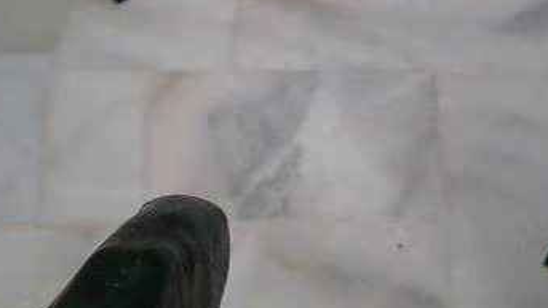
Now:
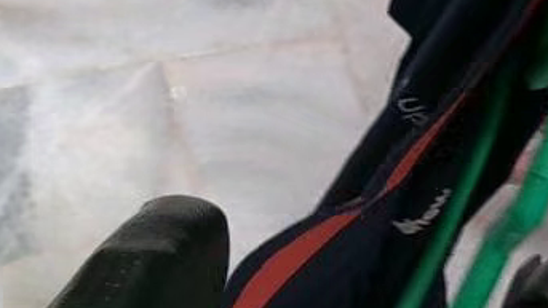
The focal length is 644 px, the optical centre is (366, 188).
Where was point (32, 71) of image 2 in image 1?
[325, 60]
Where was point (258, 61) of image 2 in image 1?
[525, 90]
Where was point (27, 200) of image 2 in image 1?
[296, 170]
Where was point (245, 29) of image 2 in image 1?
[519, 58]
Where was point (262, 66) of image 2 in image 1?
[529, 95]
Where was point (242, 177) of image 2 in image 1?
[487, 195]
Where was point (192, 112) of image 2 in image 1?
[454, 124]
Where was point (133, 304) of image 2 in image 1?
on the gripper
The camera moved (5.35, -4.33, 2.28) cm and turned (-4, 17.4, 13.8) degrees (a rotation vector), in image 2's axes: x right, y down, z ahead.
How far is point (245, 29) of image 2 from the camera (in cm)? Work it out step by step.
Match in image 1: (519, 58)
Lens distortion: small
Without the rotation = (519, 58) rotated by (4, -17.4, -13.8) degrees = (283, 4)
Shift in x = 283 − 245 = 38 px
Pixels from centre = 283 − 366 = -83 px
Depth = (focal length × move right − pixels from centre × move ahead) / shift = (644 × 5.35 − (-83) × 2.28) / 38 = (3445.4 − (-189.24)) / 38 = 3634.64 / 38 = 95.6 cm
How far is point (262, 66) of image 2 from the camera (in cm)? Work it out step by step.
Match in image 1: (529, 95)
Lens distortion: small
Without the rotation = (529, 95) rotated by (4, -17.4, -13.8) degrees = (301, 39)
Shift in x = 301 − 262 = 39 px
Pixels from centre = 301 − 366 = -65 px
Depth = (focal length × move right − pixels from centre × move ahead) / shift = (644 × 5.35 − (-65) × 2.28) / 39 = (3445.4 − (-148.2)) / 39 = 3593.6 / 39 = 92.1 cm
